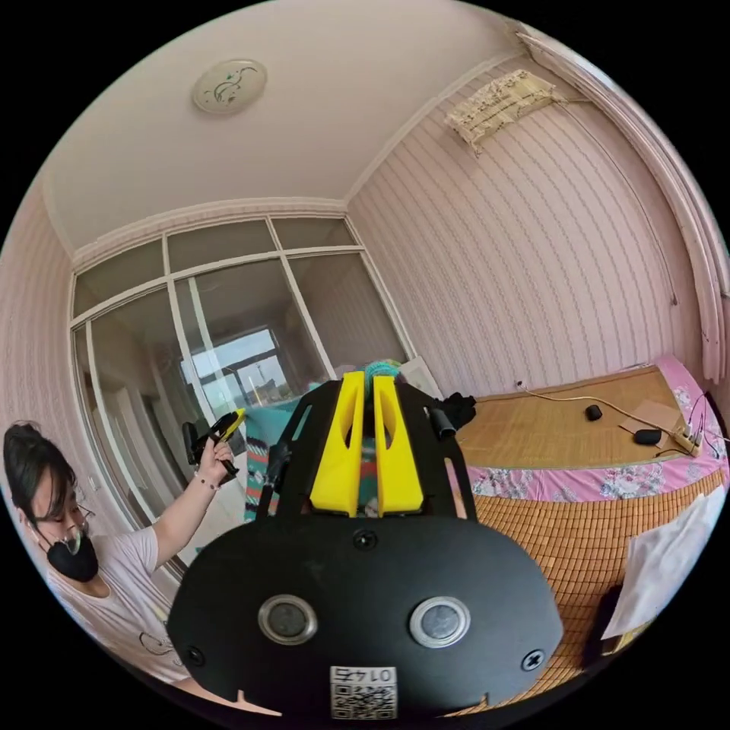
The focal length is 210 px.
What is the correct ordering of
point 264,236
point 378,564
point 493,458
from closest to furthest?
point 378,564, point 493,458, point 264,236

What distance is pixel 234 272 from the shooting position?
137.5cm

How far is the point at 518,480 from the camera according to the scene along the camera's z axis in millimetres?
759

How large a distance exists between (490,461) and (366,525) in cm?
124.1

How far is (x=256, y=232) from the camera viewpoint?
4.841 feet

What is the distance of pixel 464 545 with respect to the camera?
4.0cm

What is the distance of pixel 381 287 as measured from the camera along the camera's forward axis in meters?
2.032

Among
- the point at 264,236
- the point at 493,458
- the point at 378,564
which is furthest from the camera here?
the point at 264,236

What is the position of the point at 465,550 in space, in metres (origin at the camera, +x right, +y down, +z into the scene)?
(0.026, 0.045, 0.039)

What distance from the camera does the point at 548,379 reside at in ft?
4.140

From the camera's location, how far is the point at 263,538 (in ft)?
0.139

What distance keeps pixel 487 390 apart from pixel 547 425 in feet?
2.467

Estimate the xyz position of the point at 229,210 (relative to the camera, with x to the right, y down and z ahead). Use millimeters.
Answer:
(-1121, -1349, 1248)

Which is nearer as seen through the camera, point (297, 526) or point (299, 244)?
point (297, 526)

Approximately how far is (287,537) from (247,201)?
221.6cm

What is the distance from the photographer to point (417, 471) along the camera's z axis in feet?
0.217

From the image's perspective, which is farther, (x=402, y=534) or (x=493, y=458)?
(x=493, y=458)

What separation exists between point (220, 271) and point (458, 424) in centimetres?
214.9

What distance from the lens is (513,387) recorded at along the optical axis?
4.913ft

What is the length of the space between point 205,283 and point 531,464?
232.1 cm

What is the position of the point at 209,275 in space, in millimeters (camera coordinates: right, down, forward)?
(-1163, -729, 1257)

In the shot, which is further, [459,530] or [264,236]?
[264,236]

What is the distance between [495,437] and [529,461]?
32.5 cm
